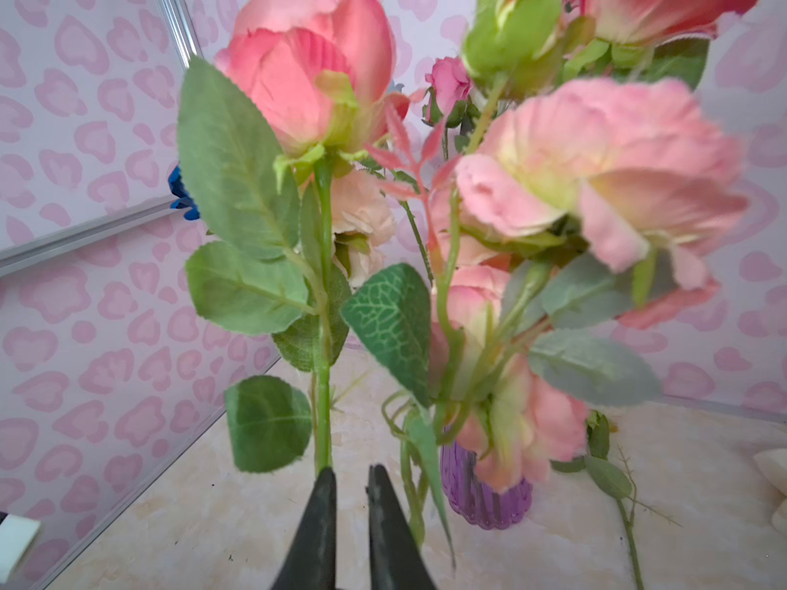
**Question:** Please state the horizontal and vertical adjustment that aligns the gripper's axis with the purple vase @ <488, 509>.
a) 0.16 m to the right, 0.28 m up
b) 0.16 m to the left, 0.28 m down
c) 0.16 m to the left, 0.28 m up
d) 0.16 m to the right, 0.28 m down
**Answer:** d

